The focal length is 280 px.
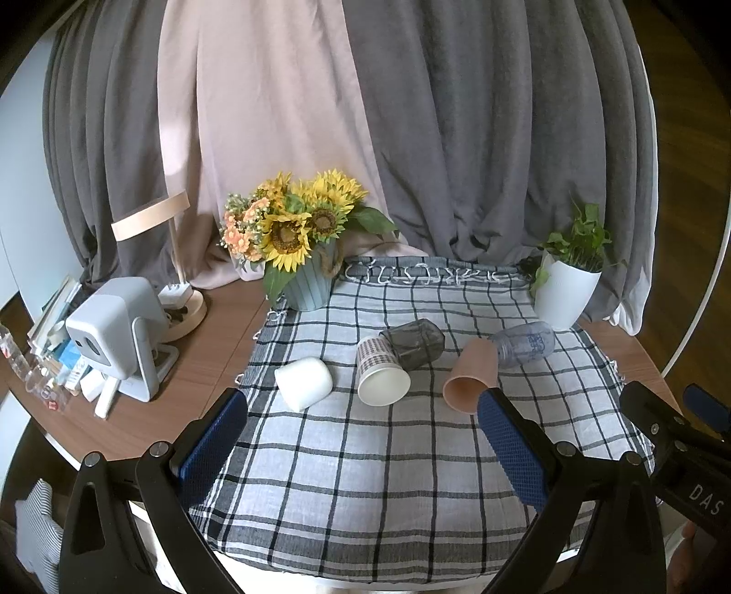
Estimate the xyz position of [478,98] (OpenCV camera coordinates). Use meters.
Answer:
(0.236, -0.428, 0.413)

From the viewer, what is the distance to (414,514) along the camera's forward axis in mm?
256

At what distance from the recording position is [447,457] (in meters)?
0.315

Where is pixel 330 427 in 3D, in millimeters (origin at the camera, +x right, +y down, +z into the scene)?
(-43, 161, 360)

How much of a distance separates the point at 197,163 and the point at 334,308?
496mm

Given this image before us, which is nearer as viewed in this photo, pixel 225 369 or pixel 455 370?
pixel 455 370

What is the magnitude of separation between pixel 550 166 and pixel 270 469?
2.481ft

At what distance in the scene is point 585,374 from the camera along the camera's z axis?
393mm

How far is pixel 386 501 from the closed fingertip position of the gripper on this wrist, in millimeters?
237

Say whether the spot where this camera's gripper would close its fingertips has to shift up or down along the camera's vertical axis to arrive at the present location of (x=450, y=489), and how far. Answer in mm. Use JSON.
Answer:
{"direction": "down", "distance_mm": 181}

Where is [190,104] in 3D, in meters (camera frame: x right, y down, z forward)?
(-0.388, -0.466, 0.416)

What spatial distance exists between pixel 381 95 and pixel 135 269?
0.808 metres

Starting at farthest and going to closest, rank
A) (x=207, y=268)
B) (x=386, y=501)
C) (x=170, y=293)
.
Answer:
(x=207, y=268) > (x=170, y=293) > (x=386, y=501)

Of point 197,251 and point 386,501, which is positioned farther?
point 197,251

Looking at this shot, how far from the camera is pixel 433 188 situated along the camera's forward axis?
1.727ft

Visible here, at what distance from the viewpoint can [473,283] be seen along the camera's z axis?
63.5 cm

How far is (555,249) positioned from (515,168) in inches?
6.90

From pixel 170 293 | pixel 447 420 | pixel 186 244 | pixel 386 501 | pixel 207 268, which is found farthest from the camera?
pixel 207 268

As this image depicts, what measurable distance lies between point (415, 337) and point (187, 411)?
392 mm

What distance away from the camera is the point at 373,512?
26.0cm

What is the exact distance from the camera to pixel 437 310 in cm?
55.7

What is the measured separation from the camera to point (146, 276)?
672 millimetres

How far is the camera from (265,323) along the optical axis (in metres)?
0.549

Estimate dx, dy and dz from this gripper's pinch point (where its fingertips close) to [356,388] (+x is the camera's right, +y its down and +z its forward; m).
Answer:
(-0.009, 0.084, 0.284)

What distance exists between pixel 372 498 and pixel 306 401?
15.9 cm

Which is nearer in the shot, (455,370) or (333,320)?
(455,370)

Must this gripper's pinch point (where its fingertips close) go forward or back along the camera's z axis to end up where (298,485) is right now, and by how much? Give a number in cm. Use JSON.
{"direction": "forward", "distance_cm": 15.9}
